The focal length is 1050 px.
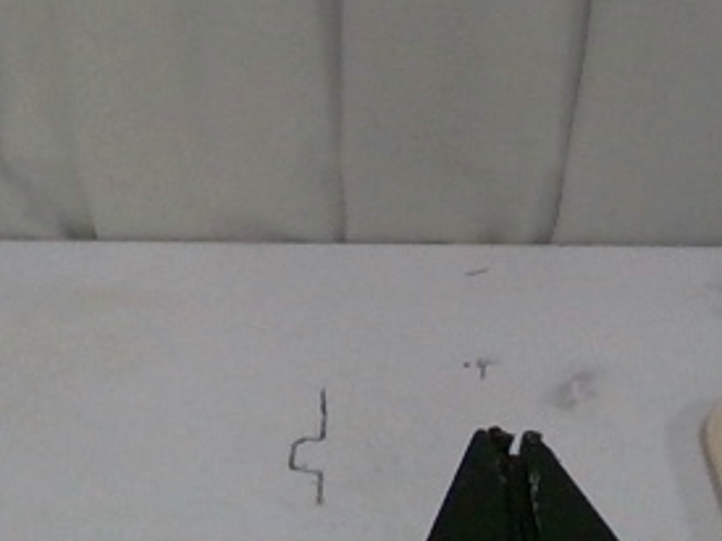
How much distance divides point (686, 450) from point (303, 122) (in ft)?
0.833

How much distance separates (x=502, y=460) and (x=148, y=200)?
52.6cm

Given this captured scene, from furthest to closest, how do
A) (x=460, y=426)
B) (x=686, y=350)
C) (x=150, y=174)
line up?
(x=150, y=174), (x=686, y=350), (x=460, y=426)

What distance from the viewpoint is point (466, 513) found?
8.6 cm

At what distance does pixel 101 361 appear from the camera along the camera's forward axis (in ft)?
1.740

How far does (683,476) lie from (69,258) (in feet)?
1.177

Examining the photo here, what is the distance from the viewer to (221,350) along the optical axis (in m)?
0.536

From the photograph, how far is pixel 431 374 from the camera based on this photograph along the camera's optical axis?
517mm

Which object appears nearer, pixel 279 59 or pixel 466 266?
pixel 279 59

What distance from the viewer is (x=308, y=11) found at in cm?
51.4

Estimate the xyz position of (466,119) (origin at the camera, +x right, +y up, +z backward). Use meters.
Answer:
(0.056, 0.080, -0.550)

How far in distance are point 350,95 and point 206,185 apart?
104 millimetres

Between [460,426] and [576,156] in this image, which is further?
[576,156]

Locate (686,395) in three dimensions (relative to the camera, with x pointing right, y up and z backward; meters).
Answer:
(0.156, -0.059, -0.502)

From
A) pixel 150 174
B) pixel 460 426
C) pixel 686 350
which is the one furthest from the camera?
pixel 150 174

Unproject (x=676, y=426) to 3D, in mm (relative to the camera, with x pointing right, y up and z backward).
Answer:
(145, -72, -482)

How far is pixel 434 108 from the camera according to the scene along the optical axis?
21.50 inches

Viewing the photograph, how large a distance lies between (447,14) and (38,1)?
0.203m

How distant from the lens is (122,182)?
0.589m

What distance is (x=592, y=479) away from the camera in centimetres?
45.6

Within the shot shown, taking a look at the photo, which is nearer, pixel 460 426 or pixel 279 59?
pixel 460 426

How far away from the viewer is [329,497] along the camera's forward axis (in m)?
0.451

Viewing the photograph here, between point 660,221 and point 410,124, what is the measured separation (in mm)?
159
